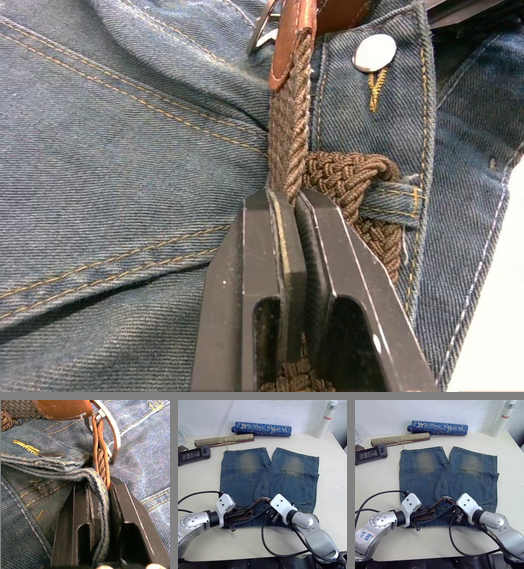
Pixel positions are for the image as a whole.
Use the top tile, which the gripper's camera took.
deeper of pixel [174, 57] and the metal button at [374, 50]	pixel [174, 57]
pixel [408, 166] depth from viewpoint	9.7 centimetres
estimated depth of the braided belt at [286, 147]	8.8 centimetres
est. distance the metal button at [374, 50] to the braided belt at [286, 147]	5.0 centimetres
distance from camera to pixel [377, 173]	9.5 centimetres
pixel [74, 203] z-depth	10.3 centimetres
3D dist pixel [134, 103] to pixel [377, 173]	9.3 centimetres
